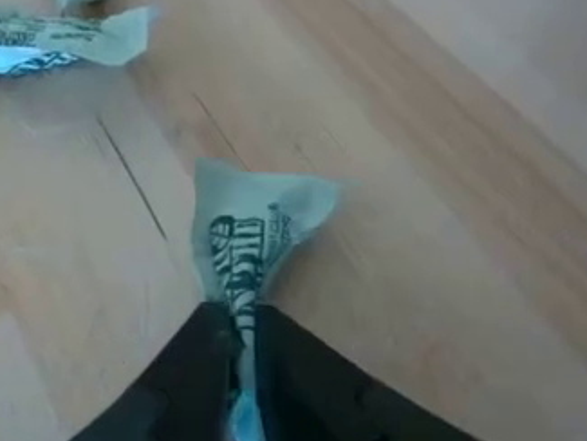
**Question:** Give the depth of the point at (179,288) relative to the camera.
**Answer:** roughly 11.5 centimeters

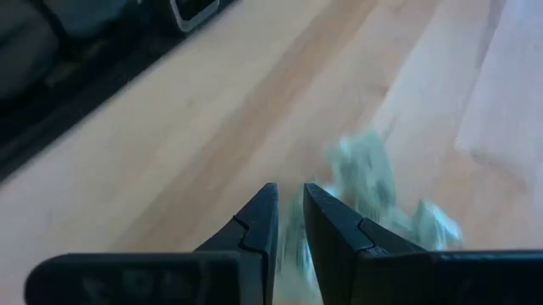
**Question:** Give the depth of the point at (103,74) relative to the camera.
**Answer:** roughly 17.9 centimeters

